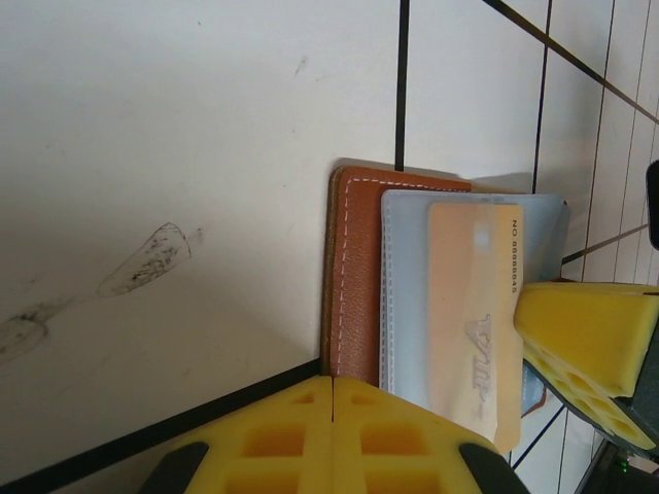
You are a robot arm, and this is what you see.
Measured from the camera, point column 249, row 378 sits behind point column 48, row 193 by 27mm.
Measured from the camera, point column 556, row 206 sits behind point column 358, row 448 by 106mm.
Measured from the camera, point column 421, row 16 sits behind point column 232, row 122 by 34mm.
The Euclidean distance from point column 249, row 378 to point column 421, row 16 measures 98mm.
In camera coordinates, point column 216, row 279 has a depth of 72mm.
